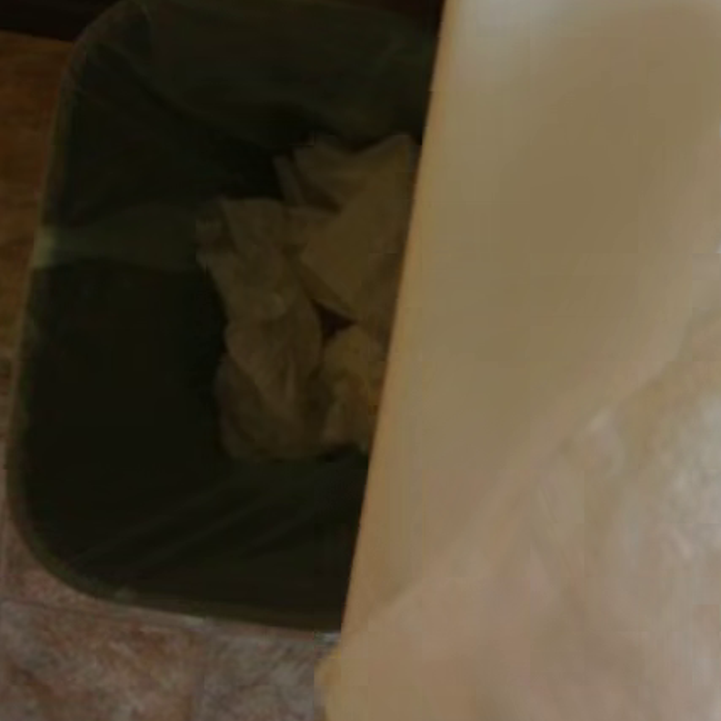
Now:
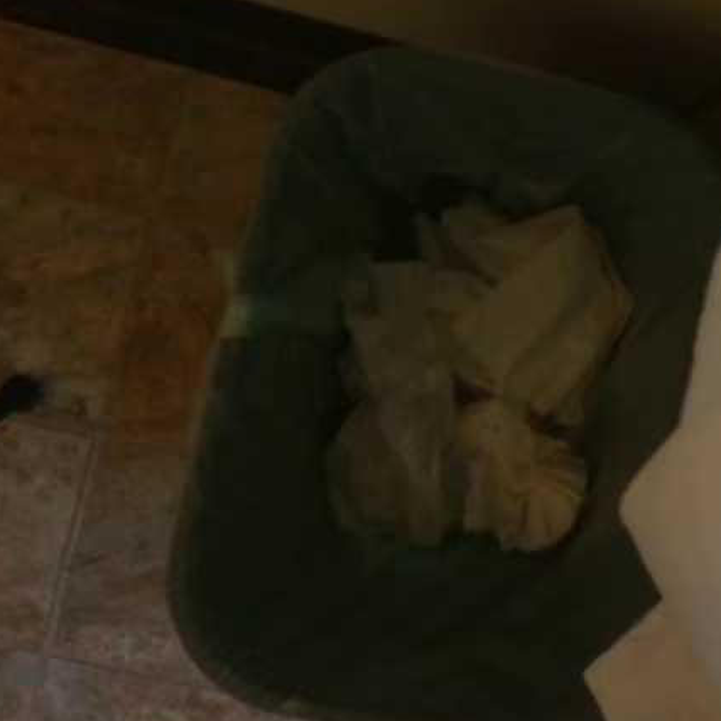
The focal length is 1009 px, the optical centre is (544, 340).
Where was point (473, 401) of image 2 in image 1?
[340, 328]
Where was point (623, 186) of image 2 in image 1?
[418, 102]
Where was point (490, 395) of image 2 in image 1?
[352, 322]
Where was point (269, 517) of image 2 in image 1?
[126, 439]
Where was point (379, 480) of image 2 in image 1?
[257, 408]
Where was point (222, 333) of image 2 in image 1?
[31, 264]
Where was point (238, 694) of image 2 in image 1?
[75, 586]
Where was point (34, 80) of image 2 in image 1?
out of view
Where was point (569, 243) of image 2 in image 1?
[402, 167]
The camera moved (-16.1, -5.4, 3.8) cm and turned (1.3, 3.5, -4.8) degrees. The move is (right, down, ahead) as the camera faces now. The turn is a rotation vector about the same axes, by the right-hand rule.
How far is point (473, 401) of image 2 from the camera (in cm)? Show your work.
In image 1: (340, 328)
Lens distortion: small
Without the rotation = (340, 328) rotated by (-1.3, -3.5, 4.8) degrees = (276, 331)
Parallax in x = 276 - 473 = -197 px
Pixels from centre = 276 - 544 = -268 px
Depth = (focal length * move right - pixels from centre * move ahead) / parallax = (1009 * (-16.1) - (-268) * 3.8) / (-197) = (-16244.9 - (-1018.4)) / (-197) = -15226.5 / (-197) = 77.3 cm
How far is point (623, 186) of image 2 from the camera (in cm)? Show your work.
In image 1: (418, 102)
Lens distortion: small
Without the rotation = (418, 102) rotated by (-1.3, -3.5, 4.8) degrees = (375, 112)
Parallax in x = 375 - 623 = -248 px
Pixels from centre = 375 - 544 = -169 px
Depth = (focal length * move right - pixels from centre * move ahead) / parallax = (1009 * (-16.1) - (-169) * 3.8) / (-248) = (-16244.9 - (-642.2)) / (-248) = -15602.7 / (-248) = 62.9 cm
